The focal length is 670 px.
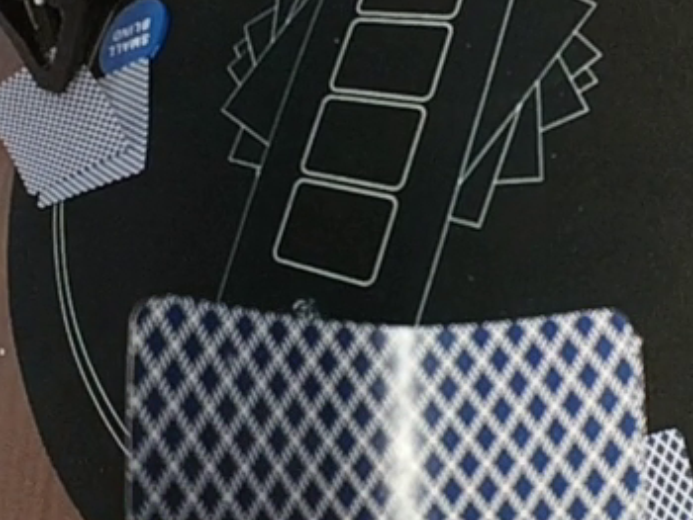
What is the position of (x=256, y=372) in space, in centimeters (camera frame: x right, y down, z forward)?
(-0.9, 1.2, 6.8)

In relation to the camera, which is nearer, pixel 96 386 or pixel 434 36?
pixel 434 36

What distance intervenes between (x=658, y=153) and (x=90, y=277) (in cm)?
25.4

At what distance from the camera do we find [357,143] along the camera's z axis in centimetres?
24.9

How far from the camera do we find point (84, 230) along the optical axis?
31.7 centimetres

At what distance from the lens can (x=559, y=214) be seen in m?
0.206

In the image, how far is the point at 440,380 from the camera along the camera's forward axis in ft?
0.224

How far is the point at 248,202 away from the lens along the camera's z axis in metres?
0.268

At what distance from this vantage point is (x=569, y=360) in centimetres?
7.0

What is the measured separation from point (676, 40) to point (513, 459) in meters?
0.187

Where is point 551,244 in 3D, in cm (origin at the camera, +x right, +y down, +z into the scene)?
(6.5, -0.5, 20.5)

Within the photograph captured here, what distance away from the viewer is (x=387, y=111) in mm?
245

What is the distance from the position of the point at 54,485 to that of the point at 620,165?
11.43 inches

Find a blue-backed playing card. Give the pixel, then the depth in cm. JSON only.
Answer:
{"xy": [389, 515], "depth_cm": 6.3}

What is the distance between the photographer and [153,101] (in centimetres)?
31.3

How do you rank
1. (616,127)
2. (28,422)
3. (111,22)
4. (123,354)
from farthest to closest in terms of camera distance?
(111,22) > (28,422) > (123,354) > (616,127)

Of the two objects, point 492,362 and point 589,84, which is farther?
point 589,84

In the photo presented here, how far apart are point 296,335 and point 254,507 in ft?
0.060
